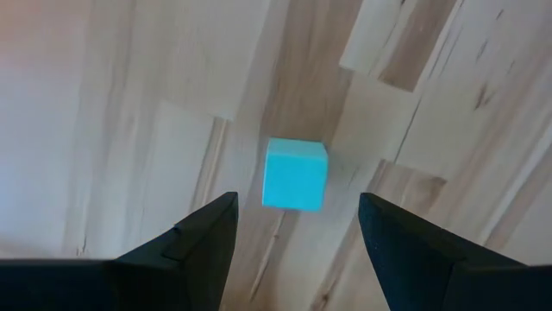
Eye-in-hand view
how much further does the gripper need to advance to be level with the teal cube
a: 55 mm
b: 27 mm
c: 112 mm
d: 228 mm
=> b
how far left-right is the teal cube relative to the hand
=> 2 mm to the left
